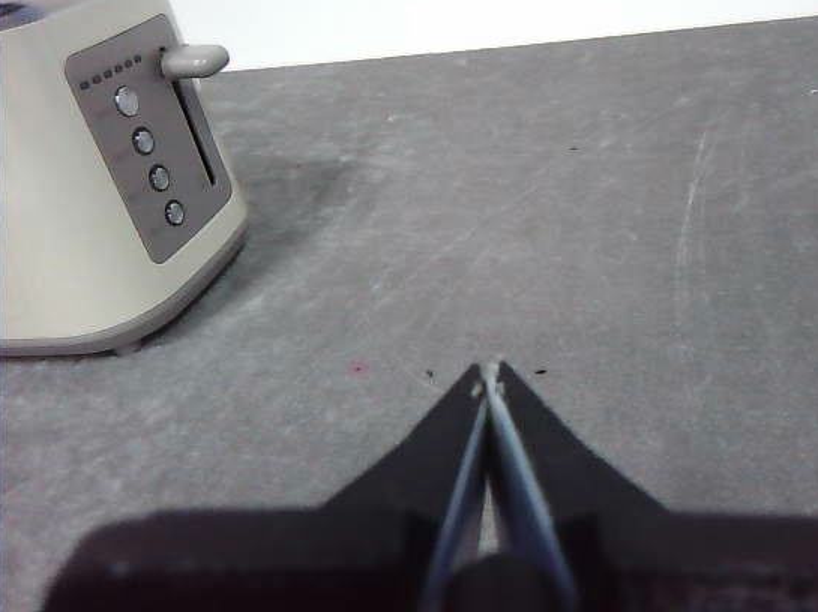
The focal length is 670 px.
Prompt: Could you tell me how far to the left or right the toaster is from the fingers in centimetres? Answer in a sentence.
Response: The left/right gap between the gripper fingers and the toaster measures 18.5 cm left.

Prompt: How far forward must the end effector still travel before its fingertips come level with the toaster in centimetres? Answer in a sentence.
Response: To be level with the toaster, the gripper must still advance 20.4 cm.

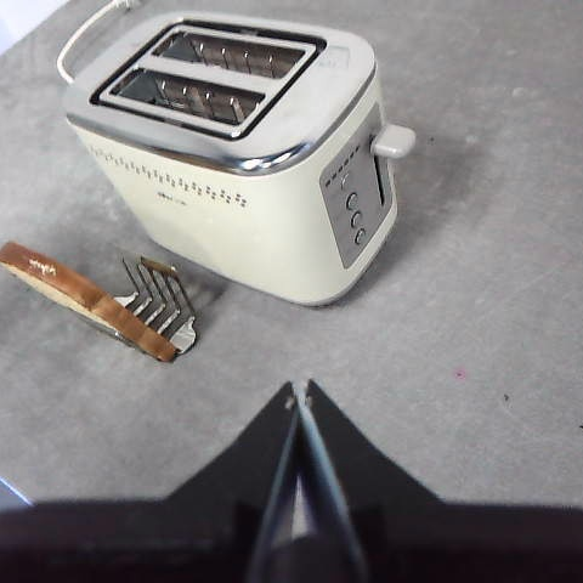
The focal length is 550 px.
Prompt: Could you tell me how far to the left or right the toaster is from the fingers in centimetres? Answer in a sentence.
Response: The left/right gap between the gripper fingers and the toaster measures 2.9 cm left.

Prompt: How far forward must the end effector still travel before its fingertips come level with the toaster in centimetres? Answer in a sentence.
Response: To be level with the toaster, the gripper must still advance 25.1 cm.

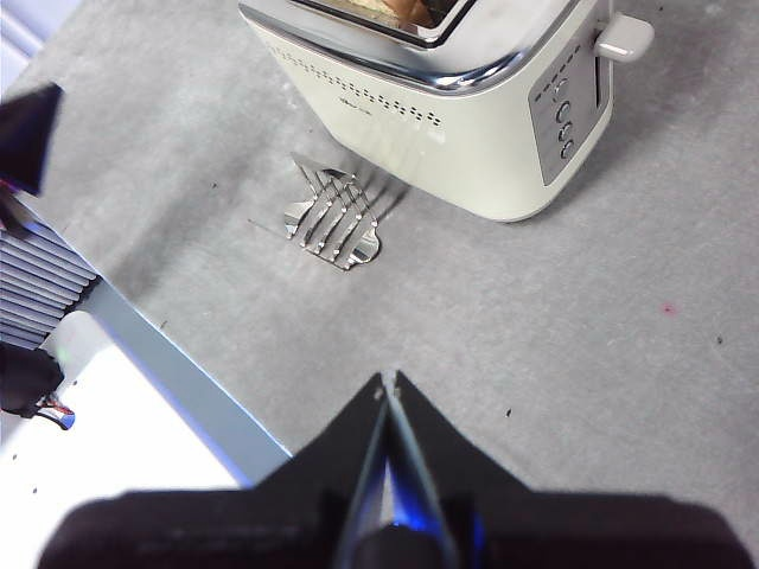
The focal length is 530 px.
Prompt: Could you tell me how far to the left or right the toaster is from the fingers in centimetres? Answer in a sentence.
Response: The left/right gap between the gripper fingers and the toaster measures 4.6 cm right.

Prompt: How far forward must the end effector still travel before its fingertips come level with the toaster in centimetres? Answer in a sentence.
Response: To be level with the toaster, the gripper must still advance 20.5 cm.

